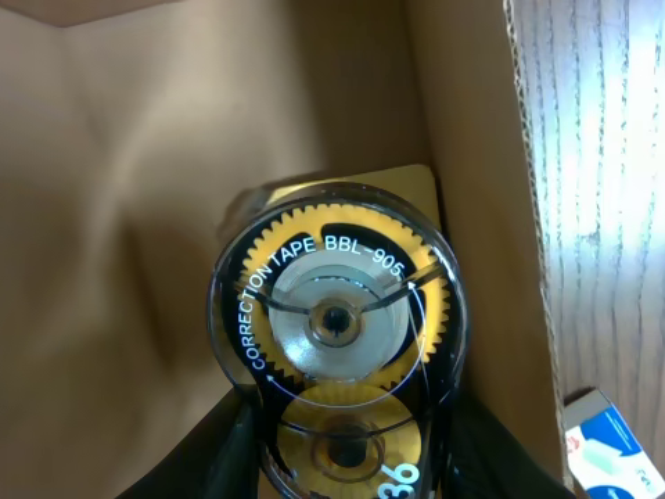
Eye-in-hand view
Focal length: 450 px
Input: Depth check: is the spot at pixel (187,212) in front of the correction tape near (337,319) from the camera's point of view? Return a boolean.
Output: false
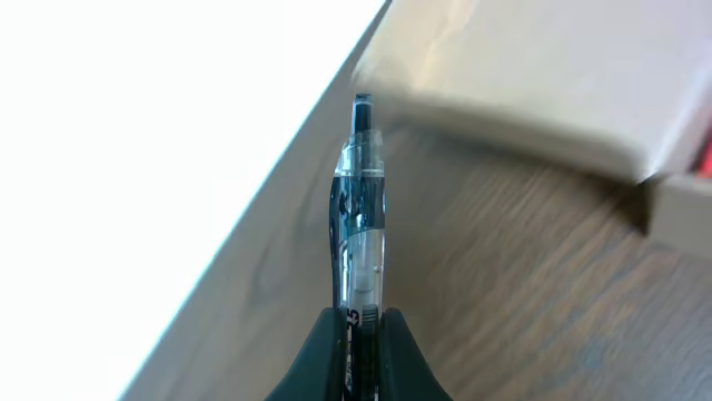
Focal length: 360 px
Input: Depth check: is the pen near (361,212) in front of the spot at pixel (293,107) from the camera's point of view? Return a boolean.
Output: true
